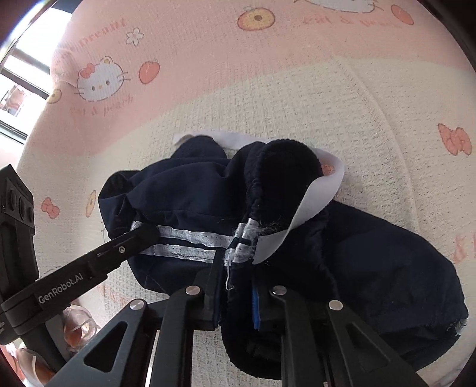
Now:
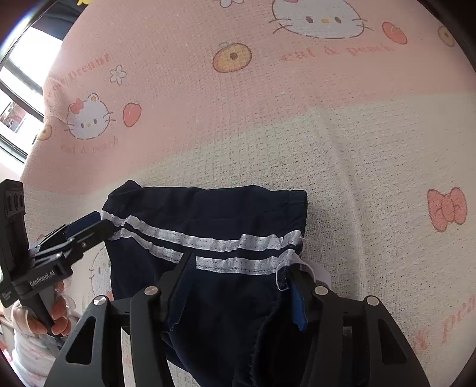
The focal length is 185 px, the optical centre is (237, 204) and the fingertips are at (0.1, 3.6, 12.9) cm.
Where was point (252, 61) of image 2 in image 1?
[276, 23]
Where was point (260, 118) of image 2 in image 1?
[291, 62]
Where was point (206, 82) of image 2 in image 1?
[231, 37]
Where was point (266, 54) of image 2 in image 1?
[288, 18]
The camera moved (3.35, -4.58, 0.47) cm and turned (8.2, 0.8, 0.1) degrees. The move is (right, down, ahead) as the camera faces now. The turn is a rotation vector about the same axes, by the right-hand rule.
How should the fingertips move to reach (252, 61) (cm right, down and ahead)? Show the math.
In image 1: (276, 23)
Lens distortion: too large to triangulate
Depth by eye ≈ 20.8 cm
Right of the camera ≈ 2.2 cm
Down from the camera ≈ -20.7 cm
Offset = (right, down, depth) - fingertips = (2.2, -20.7, 20.8) - (0.1, 3.6, 12.9) = (2.1, -24.3, 7.9) cm
Between the fingers? no
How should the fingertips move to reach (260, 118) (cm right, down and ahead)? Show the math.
In image 1: (291, 62)
Lens distortion: too large to triangulate
Depth by eye ≈ 16.0 cm
Right of the camera ≈ 2.1 cm
Down from the camera ≈ -8.1 cm
Offset = (right, down, depth) - fingertips = (2.1, -8.1, 16.0) - (0.1, 3.6, 12.9) = (2.0, -11.7, 3.1) cm
Between the fingers? no
